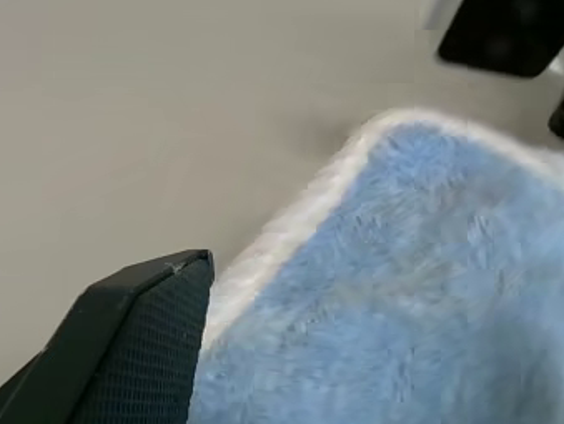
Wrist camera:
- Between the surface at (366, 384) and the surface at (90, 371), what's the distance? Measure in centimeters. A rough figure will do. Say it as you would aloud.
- eight centimetres
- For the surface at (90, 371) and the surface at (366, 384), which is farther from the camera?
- the surface at (366, 384)
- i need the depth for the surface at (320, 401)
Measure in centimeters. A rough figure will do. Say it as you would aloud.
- thirteen centimetres
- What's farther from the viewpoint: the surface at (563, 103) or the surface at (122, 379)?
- the surface at (563, 103)
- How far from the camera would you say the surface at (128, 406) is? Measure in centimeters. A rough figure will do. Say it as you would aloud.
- seven centimetres
